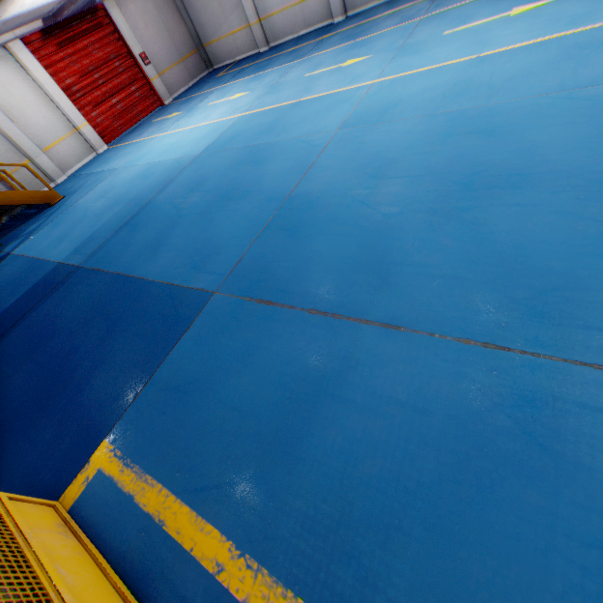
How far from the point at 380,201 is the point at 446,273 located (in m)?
1.51

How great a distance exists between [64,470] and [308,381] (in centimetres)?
255

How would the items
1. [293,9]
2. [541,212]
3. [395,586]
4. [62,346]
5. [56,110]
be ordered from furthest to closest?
1. [293,9]
2. [56,110]
3. [62,346]
4. [541,212]
5. [395,586]

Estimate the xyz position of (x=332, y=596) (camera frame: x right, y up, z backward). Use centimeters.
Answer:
(18, -165, -172)

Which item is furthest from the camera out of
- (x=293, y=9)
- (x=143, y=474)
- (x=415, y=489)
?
(x=293, y=9)

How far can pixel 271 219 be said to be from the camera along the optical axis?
4.57 meters

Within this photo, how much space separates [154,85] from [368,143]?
1443 cm

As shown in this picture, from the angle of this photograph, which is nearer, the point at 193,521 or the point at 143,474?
the point at 193,521

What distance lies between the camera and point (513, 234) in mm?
2836

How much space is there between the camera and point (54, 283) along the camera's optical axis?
596cm

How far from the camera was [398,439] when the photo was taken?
2103 mm

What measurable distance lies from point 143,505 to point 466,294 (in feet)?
10.3

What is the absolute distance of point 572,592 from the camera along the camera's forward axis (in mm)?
1428

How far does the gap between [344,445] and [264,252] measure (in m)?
2.65

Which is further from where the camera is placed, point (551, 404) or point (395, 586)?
point (551, 404)

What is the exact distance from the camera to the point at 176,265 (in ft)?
15.5

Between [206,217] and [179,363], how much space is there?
2.98m

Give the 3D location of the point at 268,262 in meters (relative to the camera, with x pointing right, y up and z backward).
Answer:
(-0.42, 0.49, -3.92)

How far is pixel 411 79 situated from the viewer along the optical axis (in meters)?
6.04

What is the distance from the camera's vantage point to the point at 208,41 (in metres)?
15.8

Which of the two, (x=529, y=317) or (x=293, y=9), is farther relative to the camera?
(x=293, y=9)

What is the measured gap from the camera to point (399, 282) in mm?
2959

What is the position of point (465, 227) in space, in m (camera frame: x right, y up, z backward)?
(1.65, 0.74, -3.10)
